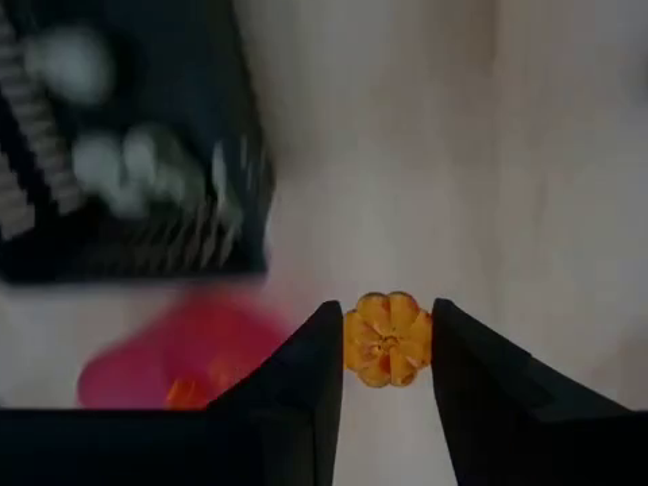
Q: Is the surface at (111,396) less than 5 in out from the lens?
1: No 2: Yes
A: 1
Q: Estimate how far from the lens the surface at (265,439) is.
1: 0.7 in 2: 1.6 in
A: 2
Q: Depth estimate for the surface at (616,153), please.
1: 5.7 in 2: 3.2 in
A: 1
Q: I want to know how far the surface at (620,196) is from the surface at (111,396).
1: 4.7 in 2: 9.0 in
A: 2
